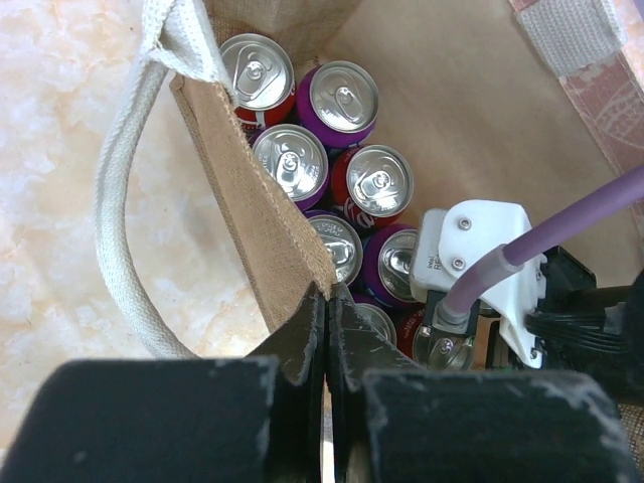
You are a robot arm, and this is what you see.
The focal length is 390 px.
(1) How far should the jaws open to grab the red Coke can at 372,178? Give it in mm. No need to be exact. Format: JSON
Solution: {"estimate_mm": 59}
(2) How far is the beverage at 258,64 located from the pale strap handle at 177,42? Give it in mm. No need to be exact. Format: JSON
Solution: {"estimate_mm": 152}
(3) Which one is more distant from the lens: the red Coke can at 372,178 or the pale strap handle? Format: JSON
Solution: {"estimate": "red Coke can"}
